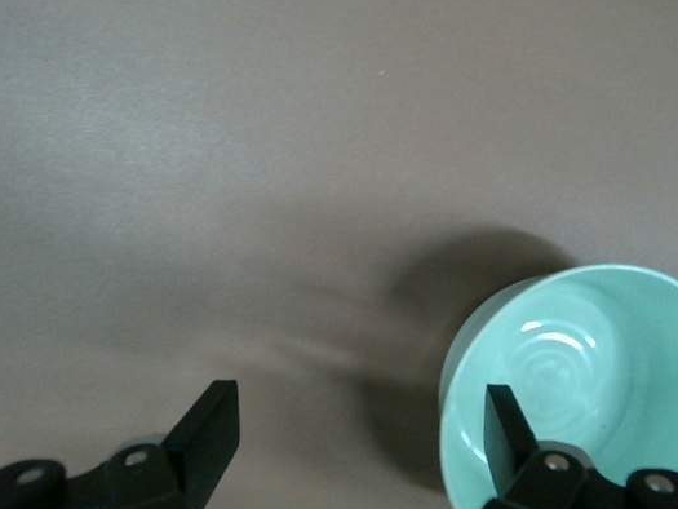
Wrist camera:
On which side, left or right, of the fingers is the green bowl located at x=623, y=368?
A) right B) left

A

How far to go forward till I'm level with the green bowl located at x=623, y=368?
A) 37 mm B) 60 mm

B

